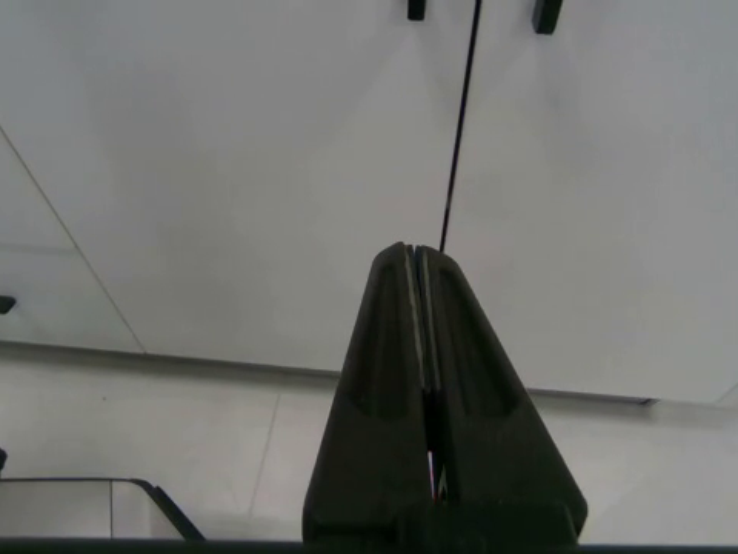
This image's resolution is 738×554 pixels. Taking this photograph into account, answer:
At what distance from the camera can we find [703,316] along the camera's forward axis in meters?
0.532

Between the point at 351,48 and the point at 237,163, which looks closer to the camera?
the point at 351,48

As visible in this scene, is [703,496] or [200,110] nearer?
[200,110]

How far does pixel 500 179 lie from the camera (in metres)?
0.425

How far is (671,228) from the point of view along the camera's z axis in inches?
17.56

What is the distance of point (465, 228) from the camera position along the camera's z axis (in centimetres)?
47.1

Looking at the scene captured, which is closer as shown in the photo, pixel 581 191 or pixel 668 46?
pixel 668 46

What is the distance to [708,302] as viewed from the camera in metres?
0.516

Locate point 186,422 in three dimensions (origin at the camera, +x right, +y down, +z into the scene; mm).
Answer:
(-264, 212, 738)

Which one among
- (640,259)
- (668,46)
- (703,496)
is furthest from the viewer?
(703,496)

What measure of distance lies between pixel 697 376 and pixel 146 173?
0.668m

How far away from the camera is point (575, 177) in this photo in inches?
16.37

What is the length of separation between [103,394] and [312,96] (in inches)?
24.07

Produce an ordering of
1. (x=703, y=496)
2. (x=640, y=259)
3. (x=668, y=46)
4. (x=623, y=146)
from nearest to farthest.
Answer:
1. (x=668, y=46)
2. (x=623, y=146)
3. (x=640, y=259)
4. (x=703, y=496)

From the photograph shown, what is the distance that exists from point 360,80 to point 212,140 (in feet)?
0.446

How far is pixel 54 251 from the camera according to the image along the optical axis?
1.799 feet

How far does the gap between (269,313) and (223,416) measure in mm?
233

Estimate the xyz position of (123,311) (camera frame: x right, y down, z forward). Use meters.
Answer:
(-0.301, 0.043, 0.627)

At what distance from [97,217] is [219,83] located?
216 mm

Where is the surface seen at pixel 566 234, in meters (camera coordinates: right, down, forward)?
(0.184, -0.039, 0.466)

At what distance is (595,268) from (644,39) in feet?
0.755

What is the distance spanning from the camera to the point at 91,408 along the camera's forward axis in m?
0.753

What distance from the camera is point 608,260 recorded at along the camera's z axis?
48.5cm
